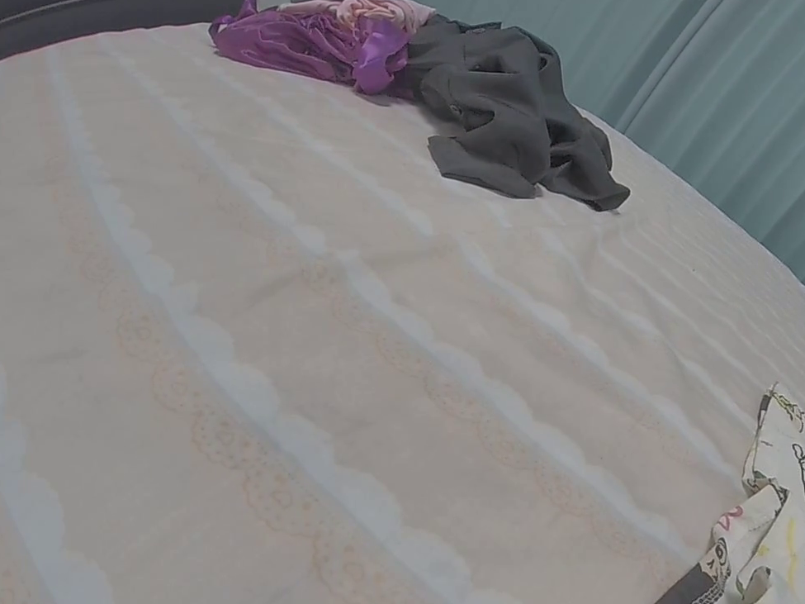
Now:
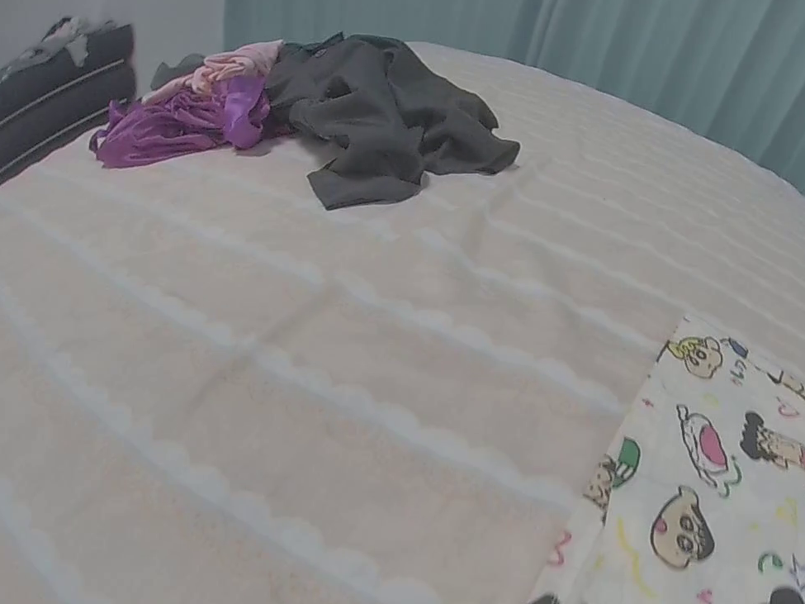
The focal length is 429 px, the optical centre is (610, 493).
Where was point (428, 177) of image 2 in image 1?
[541, 188]
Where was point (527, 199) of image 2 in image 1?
[630, 244]
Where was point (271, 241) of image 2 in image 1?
[384, 178]
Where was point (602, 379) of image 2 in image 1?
[706, 433]
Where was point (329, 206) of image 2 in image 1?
[444, 173]
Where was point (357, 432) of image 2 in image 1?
[460, 399]
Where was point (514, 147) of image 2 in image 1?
[625, 193]
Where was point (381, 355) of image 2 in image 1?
[495, 329]
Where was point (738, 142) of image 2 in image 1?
[785, 259]
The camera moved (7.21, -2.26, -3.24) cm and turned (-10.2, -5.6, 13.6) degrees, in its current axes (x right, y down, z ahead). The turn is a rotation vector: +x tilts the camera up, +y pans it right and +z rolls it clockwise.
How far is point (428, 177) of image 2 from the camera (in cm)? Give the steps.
In image 1: (541, 188)
Lens distortion: too large to triangulate
Depth ≈ 34.8 cm
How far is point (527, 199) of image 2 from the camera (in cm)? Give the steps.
In image 1: (630, 244)
Lens distortion: too large to triangulate
Depth ≈ 37.5 cm
